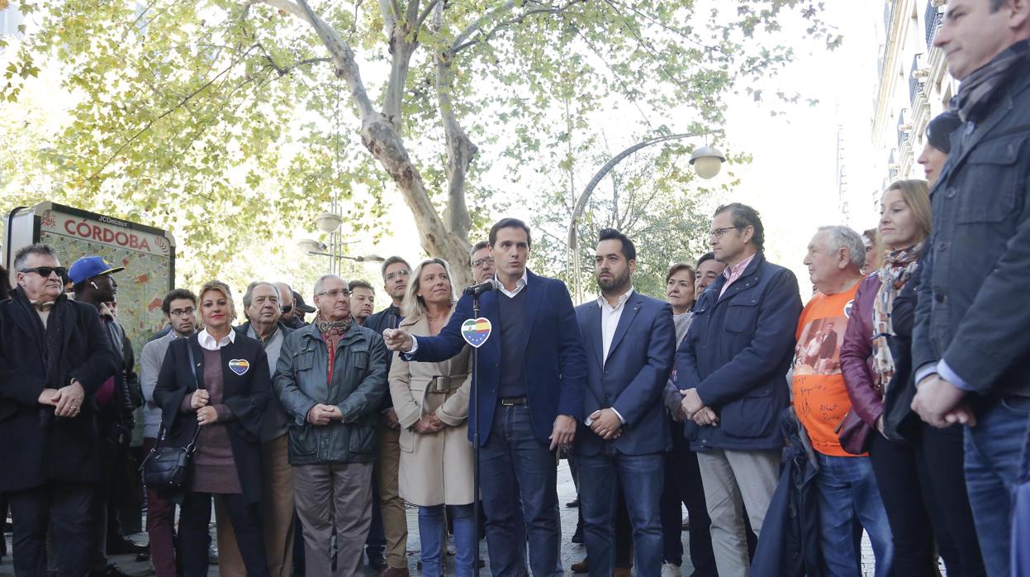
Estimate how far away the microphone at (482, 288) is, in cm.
473.0
